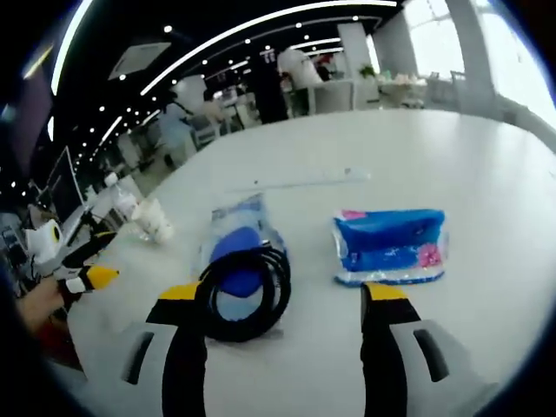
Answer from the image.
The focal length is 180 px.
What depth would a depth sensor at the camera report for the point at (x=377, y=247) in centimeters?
18.1 centimeters

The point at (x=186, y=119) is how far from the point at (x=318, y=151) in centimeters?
269.7 centimeters

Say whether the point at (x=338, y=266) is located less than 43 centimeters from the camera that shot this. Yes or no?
Yes

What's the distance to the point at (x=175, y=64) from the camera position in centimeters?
302.7 centimeters

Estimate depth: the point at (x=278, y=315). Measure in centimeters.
14.3 centimeters

